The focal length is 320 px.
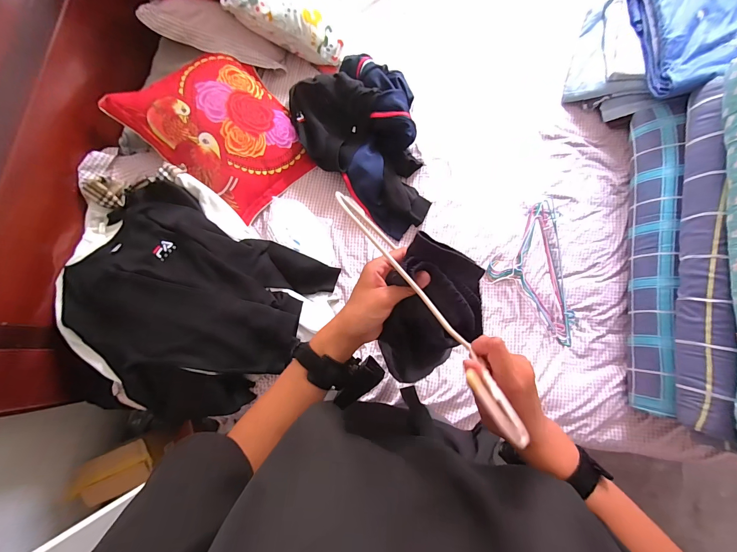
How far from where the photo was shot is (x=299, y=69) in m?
1.09

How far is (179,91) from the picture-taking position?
0.84 meters

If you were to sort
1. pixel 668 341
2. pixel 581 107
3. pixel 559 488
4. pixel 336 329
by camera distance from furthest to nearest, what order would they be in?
pixel 581 107 > pixel 668 341 > pixel 336 329 > pixel 559 488

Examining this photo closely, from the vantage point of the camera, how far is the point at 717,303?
70.1 centimetres

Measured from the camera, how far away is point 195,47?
37.26 inches

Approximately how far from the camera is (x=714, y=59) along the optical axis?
0.83m

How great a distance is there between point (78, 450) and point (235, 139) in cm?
111.6

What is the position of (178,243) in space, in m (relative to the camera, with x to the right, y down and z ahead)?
(-0.481, -0.081, 0.799)

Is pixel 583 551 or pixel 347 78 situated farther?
pixel 347 78

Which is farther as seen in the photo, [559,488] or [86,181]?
[86,181]

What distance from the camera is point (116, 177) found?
0.85 metres

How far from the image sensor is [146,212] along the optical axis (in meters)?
0.82

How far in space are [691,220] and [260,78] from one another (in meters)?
1.30

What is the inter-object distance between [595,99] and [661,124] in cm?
20.3

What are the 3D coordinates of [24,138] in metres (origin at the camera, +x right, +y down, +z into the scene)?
(-0.796, -0.320, 0.732)

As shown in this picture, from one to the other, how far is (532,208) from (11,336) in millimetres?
1408

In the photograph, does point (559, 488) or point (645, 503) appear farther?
point (645, 503)

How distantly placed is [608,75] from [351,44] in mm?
816

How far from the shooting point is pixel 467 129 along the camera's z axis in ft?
3.50

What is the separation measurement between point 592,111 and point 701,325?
716mm

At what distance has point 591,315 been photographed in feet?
3.10

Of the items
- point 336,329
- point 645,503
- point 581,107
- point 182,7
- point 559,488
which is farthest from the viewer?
point 645,503

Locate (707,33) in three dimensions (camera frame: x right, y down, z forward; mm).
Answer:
(926, -663, 863)
